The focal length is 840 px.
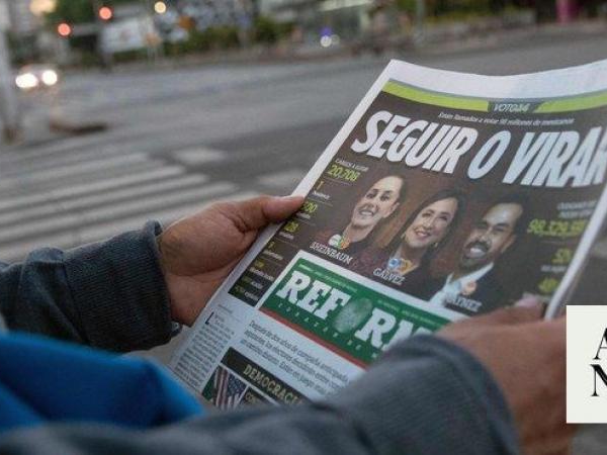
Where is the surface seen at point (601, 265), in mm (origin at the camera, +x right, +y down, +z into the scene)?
(1572, 200, 4411)

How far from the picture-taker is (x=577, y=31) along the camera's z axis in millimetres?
23177

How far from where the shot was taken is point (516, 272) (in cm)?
96

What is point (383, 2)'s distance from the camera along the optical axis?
1298 inches

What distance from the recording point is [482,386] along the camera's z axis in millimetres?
783

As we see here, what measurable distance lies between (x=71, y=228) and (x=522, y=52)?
14.0 meters

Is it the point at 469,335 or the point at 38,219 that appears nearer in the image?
the point at 469,335

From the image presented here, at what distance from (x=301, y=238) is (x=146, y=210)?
6038 mm

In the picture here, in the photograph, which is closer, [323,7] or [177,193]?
[177,193]

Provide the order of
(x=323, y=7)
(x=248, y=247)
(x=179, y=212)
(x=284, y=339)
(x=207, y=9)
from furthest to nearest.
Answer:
1. (x=207, y=9)
2. (x=323, y=7)
3. (x=179, y=212)
4. (x=248, y=247)
5. (x=284, y=339)

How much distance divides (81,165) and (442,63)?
10.7m

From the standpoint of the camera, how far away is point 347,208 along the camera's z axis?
124 cm

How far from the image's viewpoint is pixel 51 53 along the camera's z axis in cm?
7459

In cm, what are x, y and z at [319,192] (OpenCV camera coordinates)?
(2, -5, 132)

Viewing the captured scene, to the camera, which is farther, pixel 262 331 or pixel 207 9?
pixel 207 9

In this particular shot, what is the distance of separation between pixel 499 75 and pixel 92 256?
692 millimetres

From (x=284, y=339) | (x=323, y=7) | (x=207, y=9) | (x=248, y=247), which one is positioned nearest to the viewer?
(x=284, y=339)

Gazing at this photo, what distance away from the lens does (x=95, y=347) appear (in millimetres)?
1356

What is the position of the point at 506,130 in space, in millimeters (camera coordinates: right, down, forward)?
(271, -129, 1120)

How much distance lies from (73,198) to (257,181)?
74.6 inches

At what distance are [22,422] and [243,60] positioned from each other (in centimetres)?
3597

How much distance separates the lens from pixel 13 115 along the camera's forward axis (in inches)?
564

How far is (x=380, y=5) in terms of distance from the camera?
32440 mm
